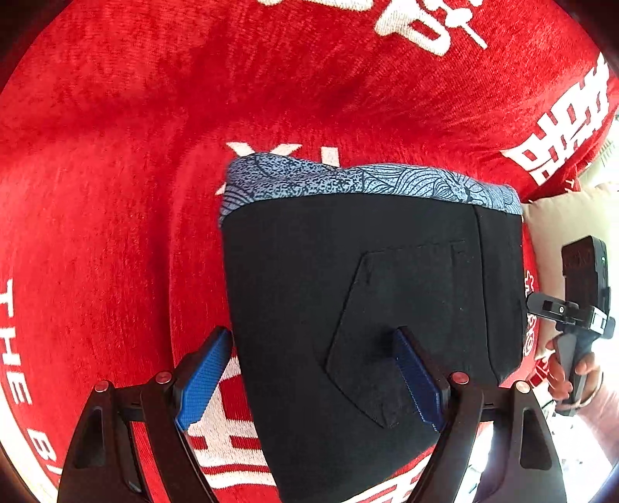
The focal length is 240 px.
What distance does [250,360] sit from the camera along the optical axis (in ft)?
0.347

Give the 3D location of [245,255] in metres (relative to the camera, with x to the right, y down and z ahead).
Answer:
(-0.032, -0.004, 0.113)

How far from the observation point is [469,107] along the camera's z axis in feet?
0.502

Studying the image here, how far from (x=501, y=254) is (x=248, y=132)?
0.772 ft

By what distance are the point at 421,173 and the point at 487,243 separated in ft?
0.265

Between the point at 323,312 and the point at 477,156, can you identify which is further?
the point at 477,156

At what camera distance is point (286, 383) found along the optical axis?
0.102 metres

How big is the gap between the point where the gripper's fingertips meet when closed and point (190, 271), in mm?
95

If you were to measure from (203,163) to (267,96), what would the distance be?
0.072 m

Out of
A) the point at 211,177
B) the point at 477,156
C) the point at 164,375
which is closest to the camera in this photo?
the point at 164,375

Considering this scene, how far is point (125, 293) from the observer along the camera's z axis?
0.439ft

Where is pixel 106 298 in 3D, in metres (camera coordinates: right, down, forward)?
(-0.150, 0.026, 0.126)

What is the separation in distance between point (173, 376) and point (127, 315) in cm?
10.3

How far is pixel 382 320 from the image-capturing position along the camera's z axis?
0.117 m

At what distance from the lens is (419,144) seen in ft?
0.703

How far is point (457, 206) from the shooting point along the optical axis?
0.478 feet

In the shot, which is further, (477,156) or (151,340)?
(477,156)

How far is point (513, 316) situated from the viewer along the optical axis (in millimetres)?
153

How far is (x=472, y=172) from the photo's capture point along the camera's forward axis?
0.247m

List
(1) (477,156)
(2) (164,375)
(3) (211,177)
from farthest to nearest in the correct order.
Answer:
(1) (477,156) > (3) (211,177) > (2) (164,375)

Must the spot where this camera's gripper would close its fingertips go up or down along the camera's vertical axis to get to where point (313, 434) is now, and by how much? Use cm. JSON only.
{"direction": "down", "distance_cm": 5.1}

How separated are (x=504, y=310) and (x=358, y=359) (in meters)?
0.146

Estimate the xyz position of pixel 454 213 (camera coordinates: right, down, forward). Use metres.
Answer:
(0.100, -0.035, 0.144)

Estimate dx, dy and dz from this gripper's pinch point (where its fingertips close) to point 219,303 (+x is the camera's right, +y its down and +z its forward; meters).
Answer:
(-0.065, -0.006, 0.028)

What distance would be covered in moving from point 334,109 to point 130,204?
18.0 centimetres

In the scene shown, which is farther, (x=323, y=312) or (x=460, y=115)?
(x=460, y=115)

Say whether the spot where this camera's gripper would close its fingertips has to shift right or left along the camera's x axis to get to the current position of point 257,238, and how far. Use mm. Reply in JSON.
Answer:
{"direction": "left", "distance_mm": 26}
